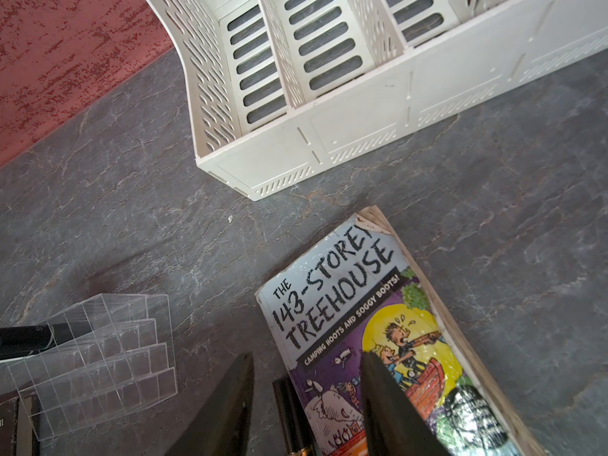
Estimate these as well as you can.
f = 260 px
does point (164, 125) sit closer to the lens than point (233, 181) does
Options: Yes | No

No

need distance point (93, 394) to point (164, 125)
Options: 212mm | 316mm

316mm

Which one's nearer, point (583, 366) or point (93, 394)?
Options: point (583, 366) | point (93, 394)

point (583, 366)

